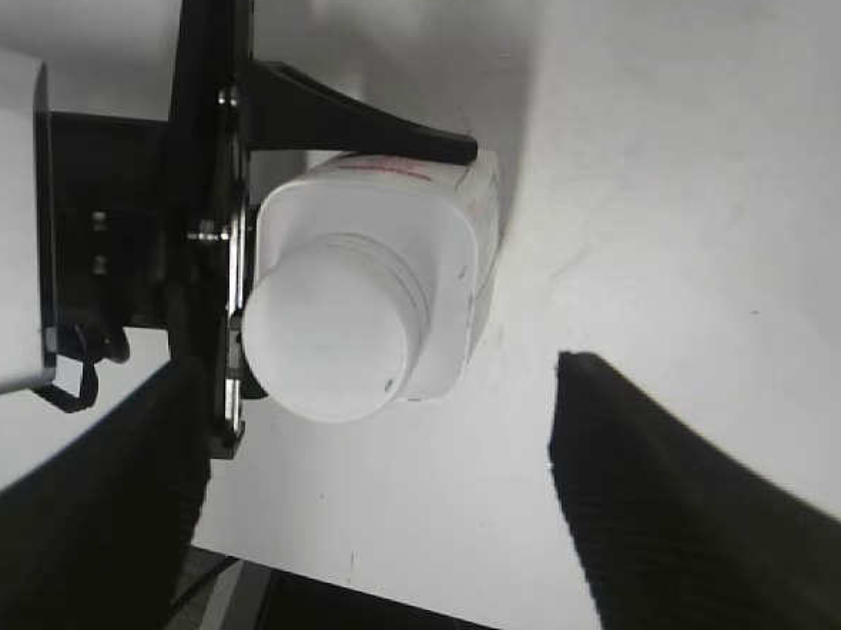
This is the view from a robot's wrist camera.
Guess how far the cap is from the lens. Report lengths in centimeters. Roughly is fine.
Approximately 16 cm.
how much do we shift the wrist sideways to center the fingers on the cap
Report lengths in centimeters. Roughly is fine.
About 1 cm to the left.
